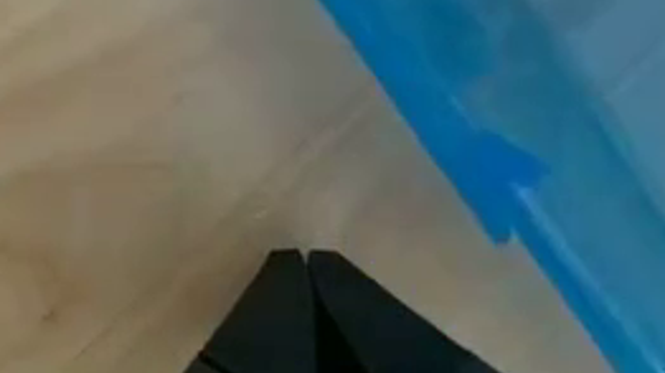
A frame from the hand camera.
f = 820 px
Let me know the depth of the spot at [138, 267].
9.8 centimetres.
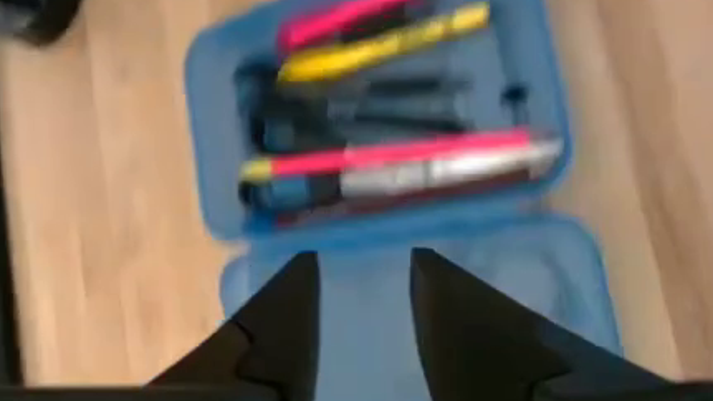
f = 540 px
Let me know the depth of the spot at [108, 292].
43.1 centimetres.
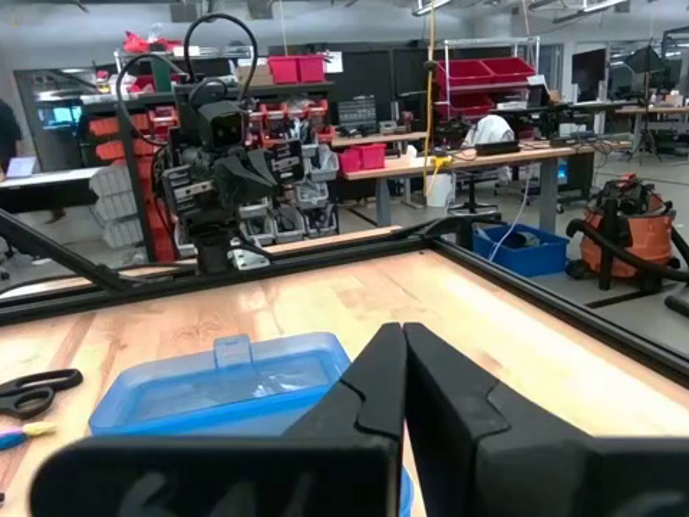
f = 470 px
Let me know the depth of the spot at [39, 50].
420.9 centimetres.
